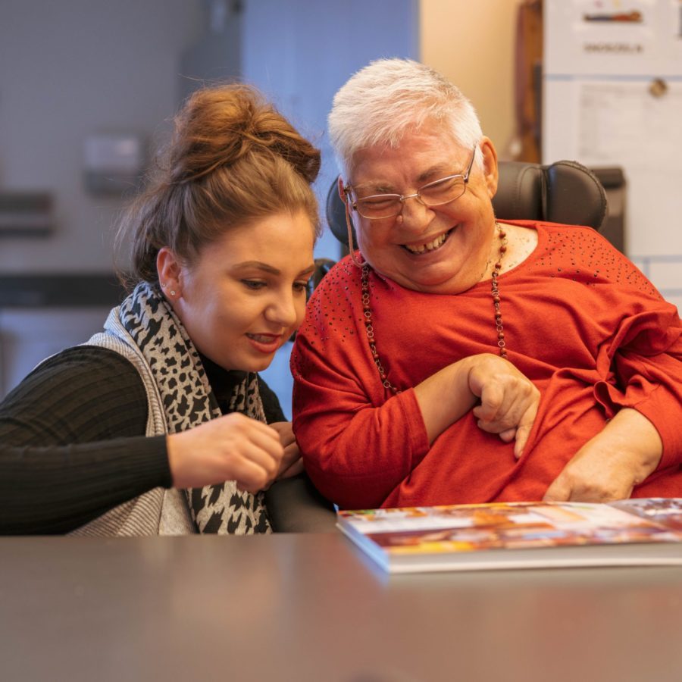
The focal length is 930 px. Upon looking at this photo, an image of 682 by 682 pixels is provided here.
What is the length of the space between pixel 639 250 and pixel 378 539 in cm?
331

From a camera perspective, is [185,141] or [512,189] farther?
[512,189]

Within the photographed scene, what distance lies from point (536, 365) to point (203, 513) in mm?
536

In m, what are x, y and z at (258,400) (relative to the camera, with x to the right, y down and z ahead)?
(-0.14, 0.10, 1.52)

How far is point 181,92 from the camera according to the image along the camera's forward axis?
459 cm

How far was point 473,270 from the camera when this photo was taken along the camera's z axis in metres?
1.46

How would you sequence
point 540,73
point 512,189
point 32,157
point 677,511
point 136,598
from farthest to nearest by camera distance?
point 32,157, point 540,73, point 512,189, point 677,511, point 136,598

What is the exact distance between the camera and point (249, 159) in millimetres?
1321

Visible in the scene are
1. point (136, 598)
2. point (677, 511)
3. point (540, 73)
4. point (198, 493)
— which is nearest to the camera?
point (136, 598)

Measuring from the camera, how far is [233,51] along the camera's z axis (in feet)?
15.1

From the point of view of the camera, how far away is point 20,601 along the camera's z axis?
0.73 m

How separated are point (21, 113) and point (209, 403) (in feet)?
11.9

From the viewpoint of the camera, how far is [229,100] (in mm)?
1360

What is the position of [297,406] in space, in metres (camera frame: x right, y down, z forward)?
(-0.07, 0.10, 1.43)

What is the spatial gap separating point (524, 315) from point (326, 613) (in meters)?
0.80

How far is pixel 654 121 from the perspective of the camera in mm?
3818

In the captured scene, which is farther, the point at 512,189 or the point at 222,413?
the point at 512,189

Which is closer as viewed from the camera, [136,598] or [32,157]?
[136,598]

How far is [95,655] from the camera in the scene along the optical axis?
634 millimetres

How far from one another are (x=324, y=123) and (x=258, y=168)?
3.06 meters

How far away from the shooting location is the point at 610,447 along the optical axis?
1.27 meters

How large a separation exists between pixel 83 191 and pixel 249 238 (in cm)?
352

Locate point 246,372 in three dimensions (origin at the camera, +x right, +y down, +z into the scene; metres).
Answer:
(-0.15, 0.05, 1.45)
